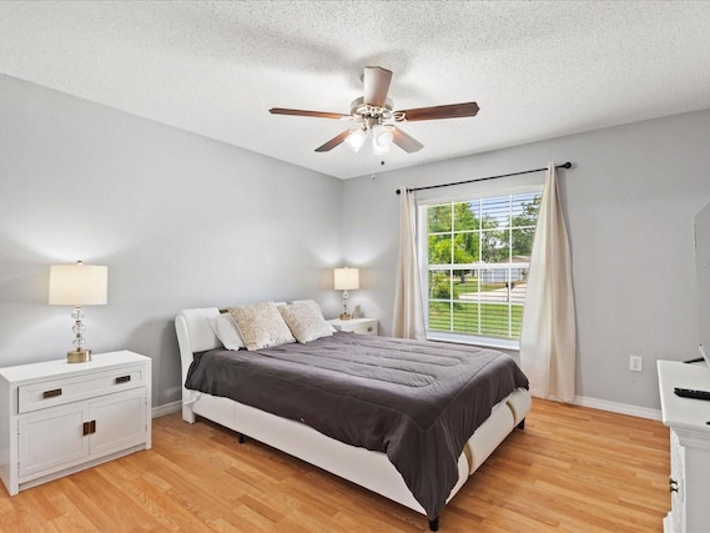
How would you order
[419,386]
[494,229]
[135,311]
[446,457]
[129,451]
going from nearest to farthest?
1. [446,457]
2. [419,386]
3. [129,451]
4. [135,311]
5. [494,229]

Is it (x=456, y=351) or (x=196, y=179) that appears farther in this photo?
(x=196, y=179)

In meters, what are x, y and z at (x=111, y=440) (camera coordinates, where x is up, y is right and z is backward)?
(-1.15, -1.62, -2.51)

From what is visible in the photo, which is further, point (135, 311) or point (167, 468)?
point (135, 311)

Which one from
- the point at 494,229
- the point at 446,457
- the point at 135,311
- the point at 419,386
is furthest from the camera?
the point at 494,229

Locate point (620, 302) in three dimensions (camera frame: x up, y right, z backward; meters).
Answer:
(-0.31, 2.31, -3.33)

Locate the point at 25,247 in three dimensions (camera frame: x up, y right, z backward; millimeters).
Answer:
(128, -2242, -2570)

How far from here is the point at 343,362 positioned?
107 inches

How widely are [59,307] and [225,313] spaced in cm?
120

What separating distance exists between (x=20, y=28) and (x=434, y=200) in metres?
3.71

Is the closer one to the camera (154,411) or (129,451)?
(129,451)

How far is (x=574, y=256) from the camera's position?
11.6 feet

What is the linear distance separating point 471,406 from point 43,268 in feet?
9.78

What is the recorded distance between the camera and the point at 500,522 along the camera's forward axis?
6.17 ft

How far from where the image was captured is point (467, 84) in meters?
2.62

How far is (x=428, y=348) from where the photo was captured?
3.12m

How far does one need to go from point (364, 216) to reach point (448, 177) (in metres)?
1.21

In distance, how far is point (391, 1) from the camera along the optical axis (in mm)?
1830

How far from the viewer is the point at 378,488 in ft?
6.45

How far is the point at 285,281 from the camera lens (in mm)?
4419

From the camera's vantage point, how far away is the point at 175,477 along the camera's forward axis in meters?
2.30

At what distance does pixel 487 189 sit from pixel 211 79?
2867 mm

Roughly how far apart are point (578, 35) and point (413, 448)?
236 centimetres
